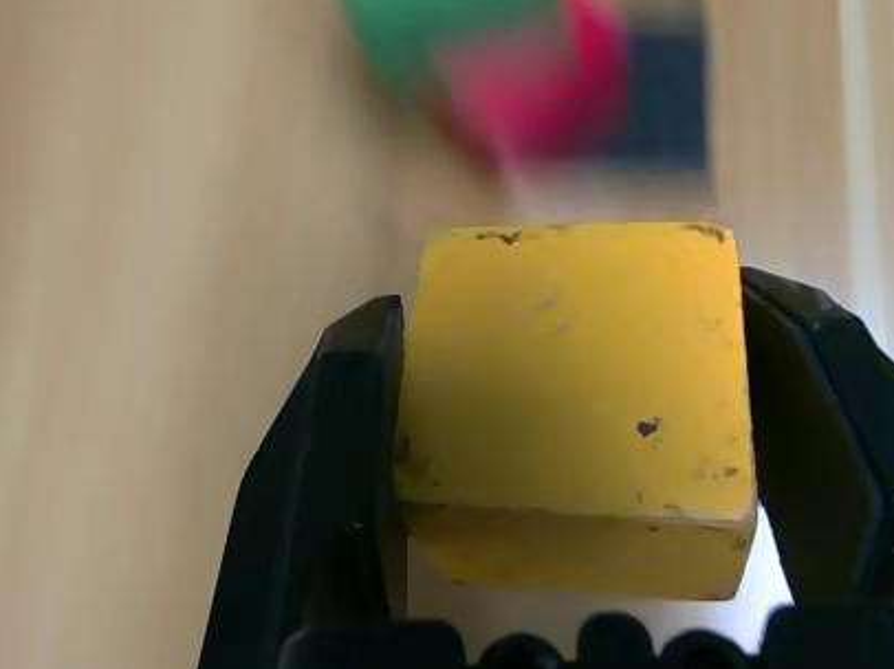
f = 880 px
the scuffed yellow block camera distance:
100 millimetres
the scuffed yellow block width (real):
39 millimetres
